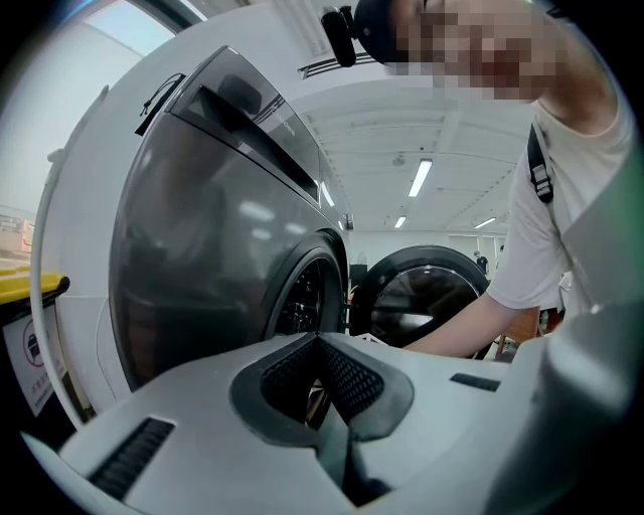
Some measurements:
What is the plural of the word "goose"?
Geese.
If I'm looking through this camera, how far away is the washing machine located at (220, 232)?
9.3 cm.
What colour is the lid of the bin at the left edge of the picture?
Yellow.
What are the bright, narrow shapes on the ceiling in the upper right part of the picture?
They are ceiling lights.
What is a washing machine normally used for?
It is used for cleaning clothes and other laundry.
